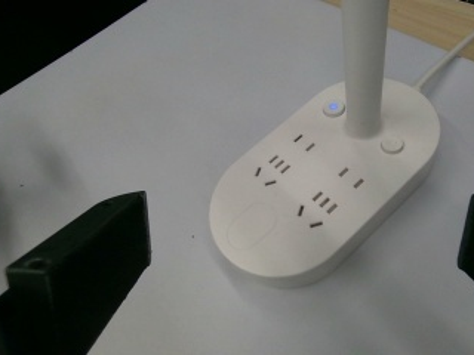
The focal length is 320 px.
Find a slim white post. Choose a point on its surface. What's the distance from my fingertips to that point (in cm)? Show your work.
Where the fingertips would meet: at (296, 196), depth ≈ 11.2 cm
Slim white post: at (363, 62), depth ≈ 16.9 cm
Forward = object depth - fingertip depth = 16.9 - 11.2 = 5.7 cm
Right of the fingertips ≈ 4.0 cm
Down from the fingertips ≈ -6.7 cm
Straight-line distance = √(forward² + right² + down²) = √(5.7² + 4.0² + (-6.7)²) = 9.7 cm
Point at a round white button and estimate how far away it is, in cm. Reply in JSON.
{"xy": [393, 145], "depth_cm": 21.0}
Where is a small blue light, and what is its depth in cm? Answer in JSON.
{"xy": [335, 108], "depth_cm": 23.7}
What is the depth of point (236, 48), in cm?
35.9
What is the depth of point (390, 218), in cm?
21.9
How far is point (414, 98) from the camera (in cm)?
22.9
